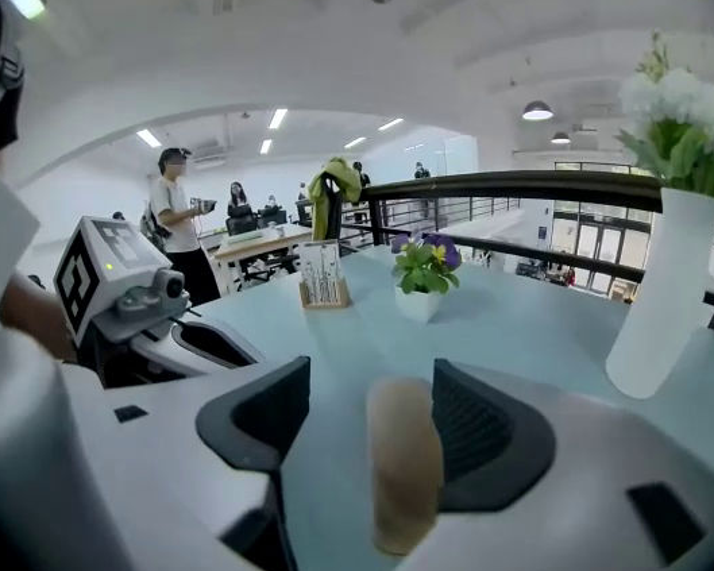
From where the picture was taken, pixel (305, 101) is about 6.3 ft away.
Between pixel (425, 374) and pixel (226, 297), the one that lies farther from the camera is pixel (226, 297).
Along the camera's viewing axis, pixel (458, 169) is 13.2 ft out.
